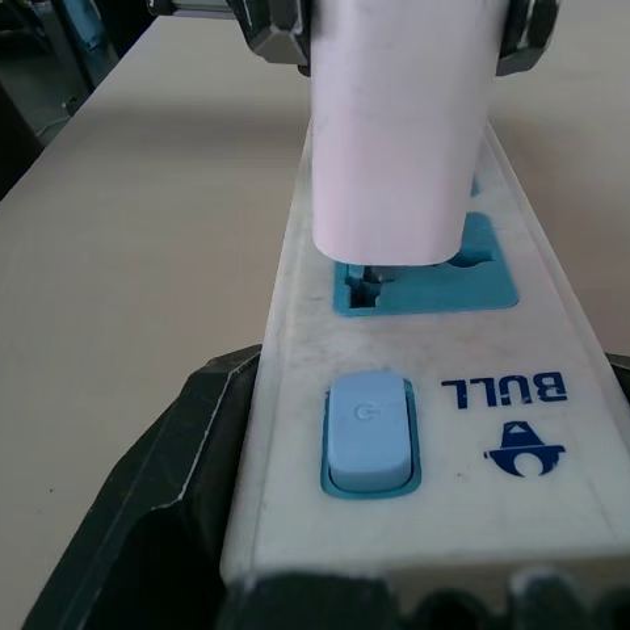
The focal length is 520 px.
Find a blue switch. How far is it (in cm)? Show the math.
Location: (369, 436)
Edges: (326, 433), (409, 430)
Span in pixels = √((409 - 326)² + (433 - 430)²) = 83 px
Physical span ≈ 1.1 cm
Distance = focal length × physical span / span in pixels = 520 × 1.1 / 83 = 6.9 cm
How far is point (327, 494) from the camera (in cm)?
6.5
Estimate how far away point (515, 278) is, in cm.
9.6
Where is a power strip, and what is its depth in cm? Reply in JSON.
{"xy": [512, 381], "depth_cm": 7.7}
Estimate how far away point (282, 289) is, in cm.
9.6
